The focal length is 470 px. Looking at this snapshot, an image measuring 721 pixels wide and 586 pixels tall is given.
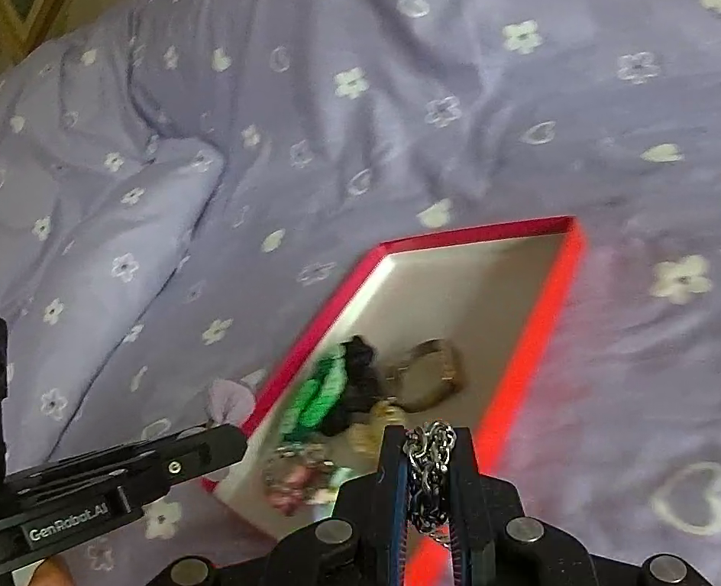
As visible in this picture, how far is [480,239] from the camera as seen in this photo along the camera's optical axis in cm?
38.6

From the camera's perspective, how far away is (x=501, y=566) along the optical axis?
6.8 cm

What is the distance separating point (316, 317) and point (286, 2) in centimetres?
47.2

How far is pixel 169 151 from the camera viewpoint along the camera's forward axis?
845 millimetres

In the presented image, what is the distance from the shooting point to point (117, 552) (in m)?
0.350

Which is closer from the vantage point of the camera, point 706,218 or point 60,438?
point 706,218

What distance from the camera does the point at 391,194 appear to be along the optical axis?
55.0 centimetres

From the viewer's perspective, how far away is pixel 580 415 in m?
0.226

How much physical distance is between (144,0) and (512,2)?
824 mm

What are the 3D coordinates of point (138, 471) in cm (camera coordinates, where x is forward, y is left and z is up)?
(16.2, 9.0, -6.8)

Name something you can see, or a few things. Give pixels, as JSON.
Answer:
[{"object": "silver chain", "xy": [428, 458]}]

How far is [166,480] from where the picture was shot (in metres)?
0.172

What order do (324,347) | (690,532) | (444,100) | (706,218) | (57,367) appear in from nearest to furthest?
(690,532) < (706,218) < (324,347) < (444,100) < (57,367)

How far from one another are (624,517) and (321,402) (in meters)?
0.214

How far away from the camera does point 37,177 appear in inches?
29.29

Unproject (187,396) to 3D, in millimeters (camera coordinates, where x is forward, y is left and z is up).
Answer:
(472, 188, -108)

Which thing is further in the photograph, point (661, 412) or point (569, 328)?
point (569, 328)

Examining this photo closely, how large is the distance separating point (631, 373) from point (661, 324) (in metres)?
0.040
